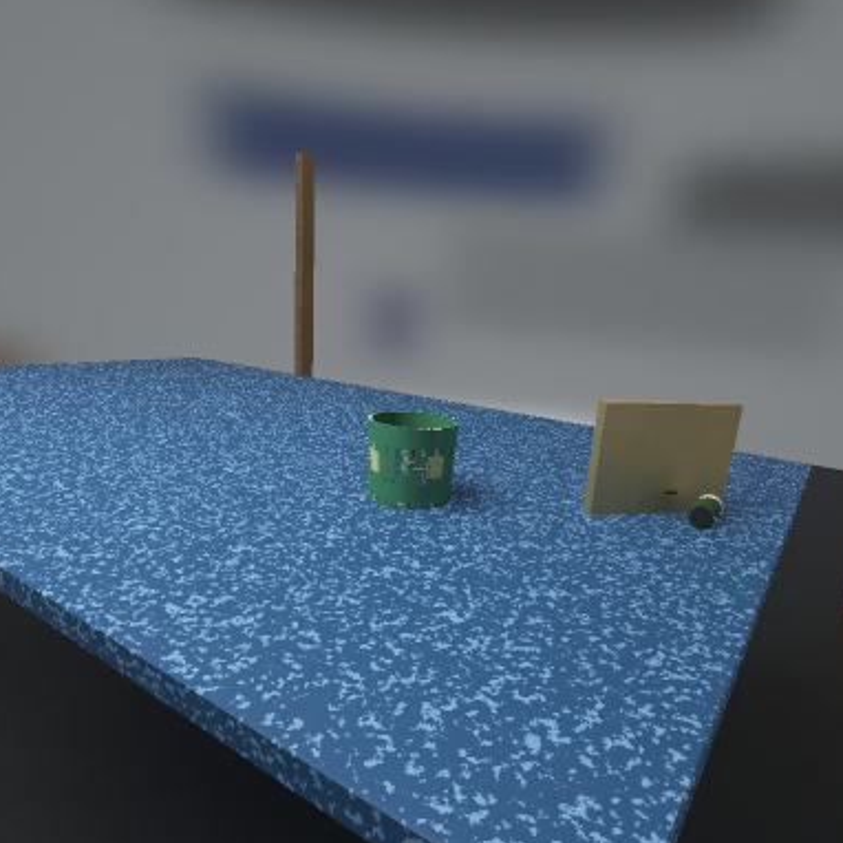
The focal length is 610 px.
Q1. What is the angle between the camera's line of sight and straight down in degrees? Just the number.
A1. 79

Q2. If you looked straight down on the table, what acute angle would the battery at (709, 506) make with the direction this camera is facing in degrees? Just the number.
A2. 33

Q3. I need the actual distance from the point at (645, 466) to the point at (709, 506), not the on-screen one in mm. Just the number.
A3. 92

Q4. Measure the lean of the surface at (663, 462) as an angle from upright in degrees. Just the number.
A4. 0

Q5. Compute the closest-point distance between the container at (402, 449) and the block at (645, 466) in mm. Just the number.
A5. 175

